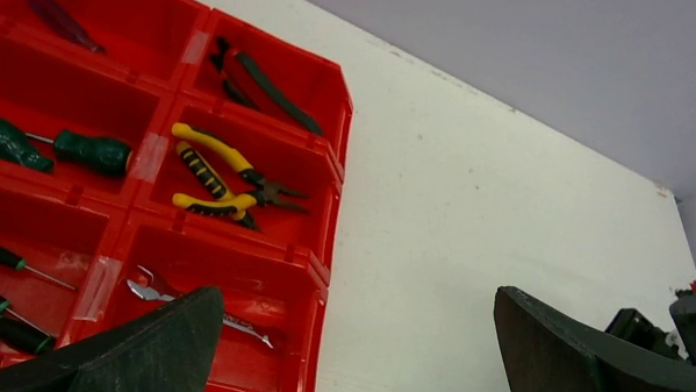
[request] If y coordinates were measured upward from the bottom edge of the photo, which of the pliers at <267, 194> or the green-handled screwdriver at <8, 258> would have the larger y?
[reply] the pliers
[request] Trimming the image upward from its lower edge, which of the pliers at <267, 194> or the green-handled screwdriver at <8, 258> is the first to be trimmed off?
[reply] the green-handled screwdriver
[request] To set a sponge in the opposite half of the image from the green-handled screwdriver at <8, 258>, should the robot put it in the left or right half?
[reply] right
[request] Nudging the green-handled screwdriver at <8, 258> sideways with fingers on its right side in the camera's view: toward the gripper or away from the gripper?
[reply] away from the gripper
